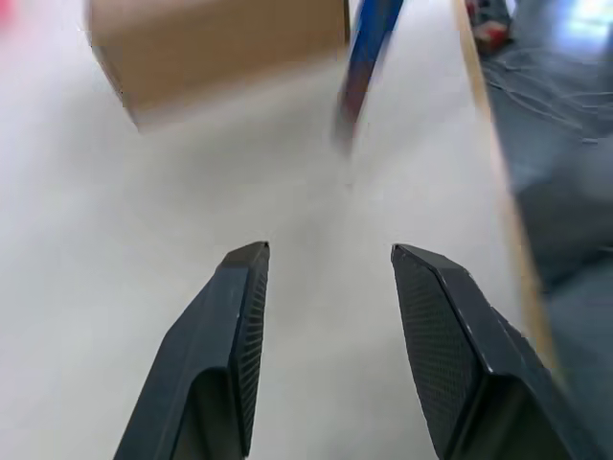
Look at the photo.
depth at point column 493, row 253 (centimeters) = 14.4
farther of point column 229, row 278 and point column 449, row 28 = point column 449, row 28
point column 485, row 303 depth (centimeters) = 6.6
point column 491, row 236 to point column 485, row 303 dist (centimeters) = 9.4
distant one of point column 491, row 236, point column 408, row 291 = point column 491, row 236
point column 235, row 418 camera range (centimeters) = 6.4
